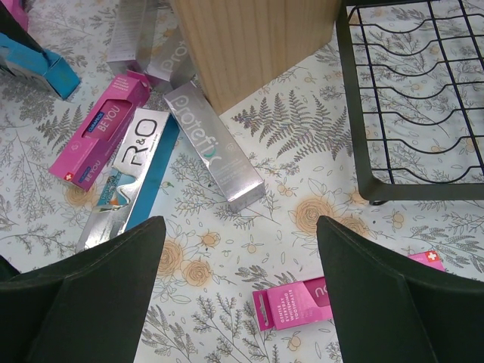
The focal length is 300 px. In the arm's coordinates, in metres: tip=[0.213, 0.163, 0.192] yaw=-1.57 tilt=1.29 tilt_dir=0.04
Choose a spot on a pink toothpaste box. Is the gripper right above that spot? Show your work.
Pink toothpaste box: at (94, 141)
Where the gripper would land: (263, 270)
Offset right in the image: about -0.201 m
Offset up in the image: about 0.150 m
Image right, in the arm's axes = (cos(yaw), sin(yaw)) = (cos(-1.57), sin(-1.57)) = (0.001, -1.000)
Image up, in the arm's axes = (-sin(yaw), cos(yaw)) = (1.000, 0.001)
Move = offset right * image right + offset up * image up = -0.201 * (0.001, -1.000) + 0.150 * (1.000, 0.001) = (0.150, 0.201) m
New position = tip + move = (0.213, 0.163) + (0.150, 0.201) = (0.363, 0.364) m
Distance to move = sqrt(0.150^2 + 0.201^2) = 0.251 m
Lined up (within 0.02 m)? 0.251 >= 0.02, so no
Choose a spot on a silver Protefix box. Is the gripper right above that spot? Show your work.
Silver Protefix box: at (236, 177)
Where the gripper would land: (263, 270)
Offset right in the image: about -0.024 m
Offset up in the image: about 0.091 m
Image right, in the arm's axes = (cos(yaw), sin(yaw)) = (cos(-1.57), sin(-1.57)) = (0.001, -1.000)
Image up, in the arm's axes = (-sin(yaw), cos(yaw)) = (1.000, 0.001)
Move = offset right * image right + offset up * image up = -0.024 * (0.001, -1.000) + 0.091 * (1.000, 0.001) = (0.091, 0.024) m
New position = tip + move = (0.213, 0.163) + (0.091, 0.024) = (0.304, 0.187) m
Distance to move = sqrt(0.091^2 + 0.024^2) = 0.094 m
Lined up (within 0.02 m)? 0.094 >= 0.02, so no
